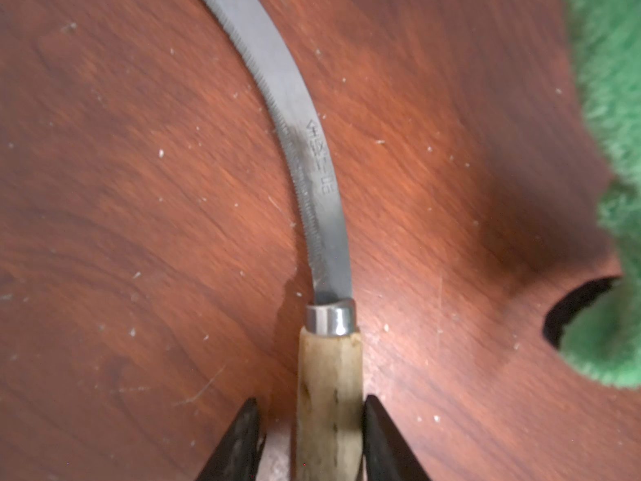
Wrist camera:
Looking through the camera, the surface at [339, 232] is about 9.3 centimetres away.
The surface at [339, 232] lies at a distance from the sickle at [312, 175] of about 2.0 centimetres.
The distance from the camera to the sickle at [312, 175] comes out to 9.1 centimetres.
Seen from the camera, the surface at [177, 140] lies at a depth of 9.2 centimetres.
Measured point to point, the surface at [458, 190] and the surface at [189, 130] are 10.3 centimetres apart.
